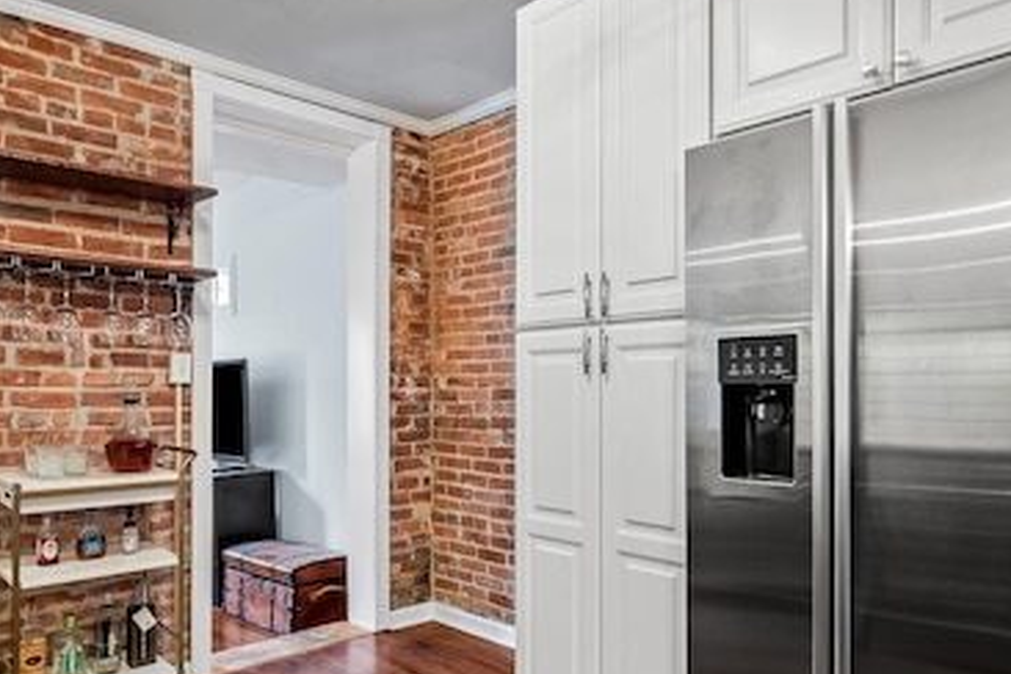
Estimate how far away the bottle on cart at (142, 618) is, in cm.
310.5
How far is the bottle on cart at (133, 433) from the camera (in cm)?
296.5
